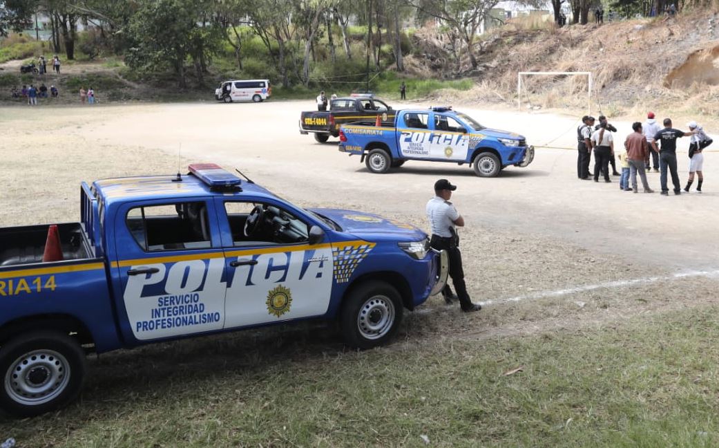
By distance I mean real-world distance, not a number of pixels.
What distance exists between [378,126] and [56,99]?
134 ft

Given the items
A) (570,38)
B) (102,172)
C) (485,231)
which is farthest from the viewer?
(570,38)

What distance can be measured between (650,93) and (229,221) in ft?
107

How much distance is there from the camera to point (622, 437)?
494 cm

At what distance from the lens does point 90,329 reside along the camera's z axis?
551 centimetres

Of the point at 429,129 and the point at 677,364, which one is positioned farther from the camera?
the point at 429,129

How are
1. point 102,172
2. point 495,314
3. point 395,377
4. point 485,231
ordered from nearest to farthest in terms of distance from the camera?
point 395,377 → point 495,314 → point 485,231 → point 102,172

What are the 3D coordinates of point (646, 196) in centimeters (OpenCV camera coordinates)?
(641, -62, 1515)

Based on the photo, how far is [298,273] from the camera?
6.29 m

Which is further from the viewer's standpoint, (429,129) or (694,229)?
(429,129)

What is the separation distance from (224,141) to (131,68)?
3431 cm

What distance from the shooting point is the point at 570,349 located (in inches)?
264

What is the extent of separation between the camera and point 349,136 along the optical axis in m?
19.4

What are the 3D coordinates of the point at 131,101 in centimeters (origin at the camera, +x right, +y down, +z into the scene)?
(-1787, -956, 5322)

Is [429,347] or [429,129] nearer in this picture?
[429,347]

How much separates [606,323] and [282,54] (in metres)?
54.0

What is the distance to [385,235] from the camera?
6.84 metres

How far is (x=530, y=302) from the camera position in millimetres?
8250

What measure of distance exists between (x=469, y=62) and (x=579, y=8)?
999 cm

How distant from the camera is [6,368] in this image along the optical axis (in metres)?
5.20

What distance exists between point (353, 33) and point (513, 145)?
57255 millimetres

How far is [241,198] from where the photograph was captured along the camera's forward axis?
6242mm

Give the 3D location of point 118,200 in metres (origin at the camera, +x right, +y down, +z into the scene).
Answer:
(-2.06, -0.20, 5.79)
